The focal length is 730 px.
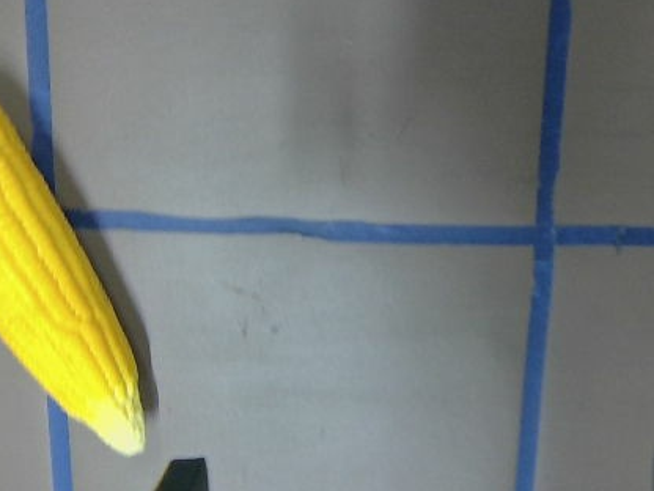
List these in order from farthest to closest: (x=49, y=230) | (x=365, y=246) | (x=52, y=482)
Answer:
(x=52, y=482) > (x=365, y=246) > (x=49, y=230)

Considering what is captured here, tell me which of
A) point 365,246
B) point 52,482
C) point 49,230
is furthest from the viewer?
point 52,482

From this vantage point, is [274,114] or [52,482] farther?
[52,482]

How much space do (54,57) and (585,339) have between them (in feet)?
0.962

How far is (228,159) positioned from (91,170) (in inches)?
2.60

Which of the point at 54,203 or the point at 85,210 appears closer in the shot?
the point at 54,203

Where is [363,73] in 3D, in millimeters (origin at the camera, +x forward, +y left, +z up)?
(339, -17, 81)

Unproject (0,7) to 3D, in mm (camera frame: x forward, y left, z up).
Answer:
(338, 150, 110)

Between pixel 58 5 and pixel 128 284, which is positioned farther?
pixel 128 284

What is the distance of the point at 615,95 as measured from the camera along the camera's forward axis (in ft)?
1.103

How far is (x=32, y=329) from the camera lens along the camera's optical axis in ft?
1.074

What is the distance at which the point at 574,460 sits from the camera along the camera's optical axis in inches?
15.19

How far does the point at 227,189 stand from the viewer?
35.6 centimetres

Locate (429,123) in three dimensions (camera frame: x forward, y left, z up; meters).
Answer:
(0.344, -0.049, 0.058)

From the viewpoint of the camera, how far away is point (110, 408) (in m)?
0.347

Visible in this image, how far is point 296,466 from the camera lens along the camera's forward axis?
39.3cm

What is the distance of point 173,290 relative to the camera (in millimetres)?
370

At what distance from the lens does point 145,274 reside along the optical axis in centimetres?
36.9

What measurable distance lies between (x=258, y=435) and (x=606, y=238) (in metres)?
0.204

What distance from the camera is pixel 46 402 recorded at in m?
0.388

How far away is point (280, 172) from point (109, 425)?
0.143 meters

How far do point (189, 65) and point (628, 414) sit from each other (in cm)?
28.4

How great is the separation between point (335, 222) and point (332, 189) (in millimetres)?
17
